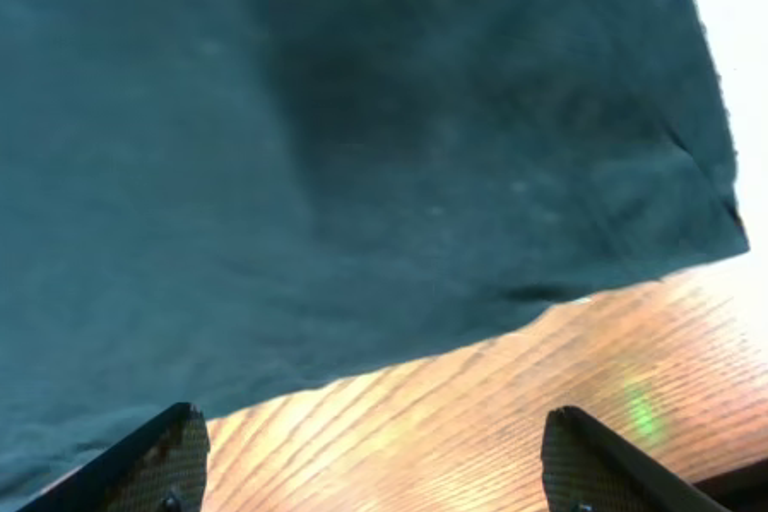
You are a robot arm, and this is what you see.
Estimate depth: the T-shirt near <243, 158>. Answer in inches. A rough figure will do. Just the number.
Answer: 5
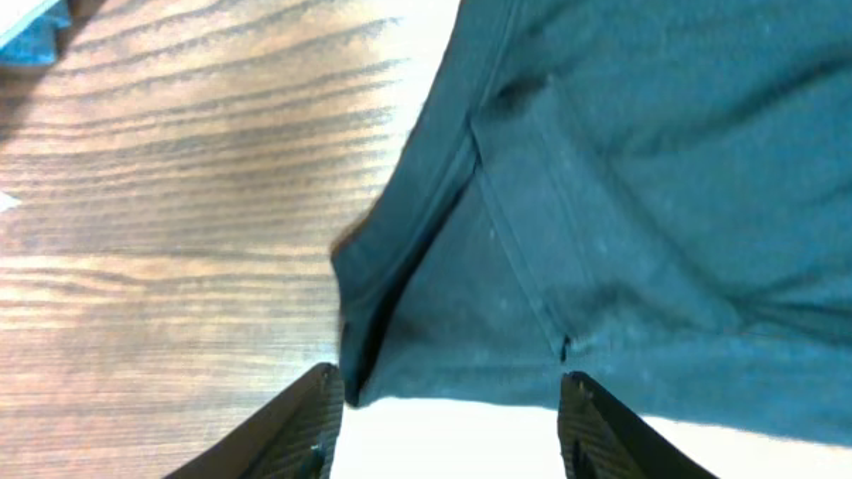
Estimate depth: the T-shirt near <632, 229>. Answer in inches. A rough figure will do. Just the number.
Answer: 8
